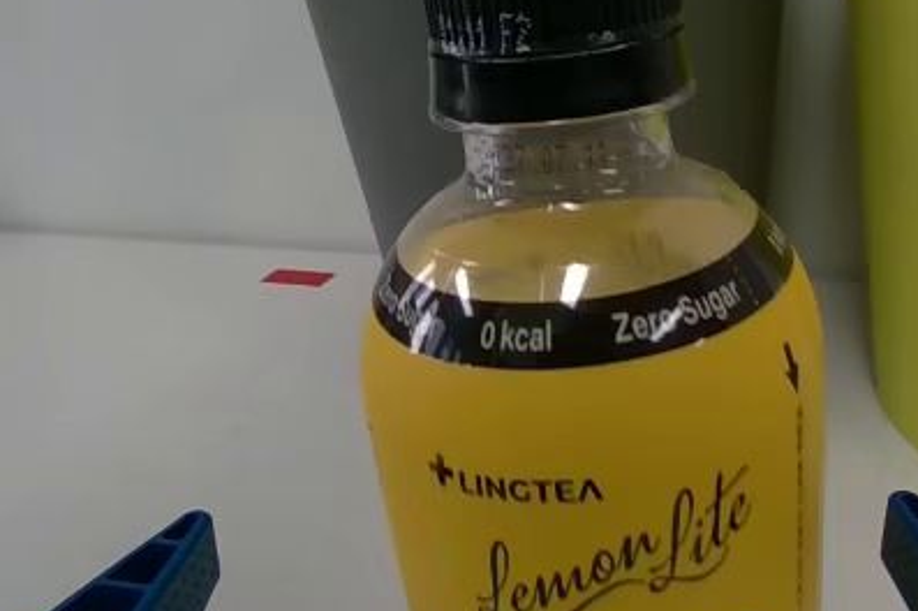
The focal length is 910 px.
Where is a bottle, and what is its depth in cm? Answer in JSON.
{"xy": [597, 565], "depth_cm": 10.3}
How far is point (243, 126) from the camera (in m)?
0.580
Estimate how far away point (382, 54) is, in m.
0.308
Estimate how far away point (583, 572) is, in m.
0.103
